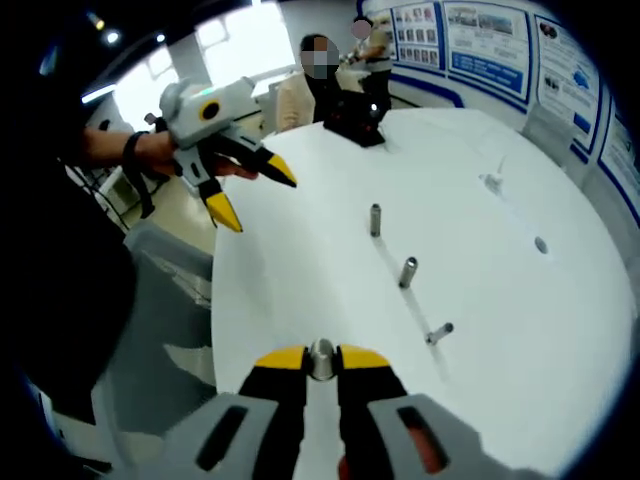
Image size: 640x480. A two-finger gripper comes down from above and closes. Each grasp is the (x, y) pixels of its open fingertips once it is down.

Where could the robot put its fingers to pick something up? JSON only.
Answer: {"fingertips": [[423, 336], [454, 330]]}

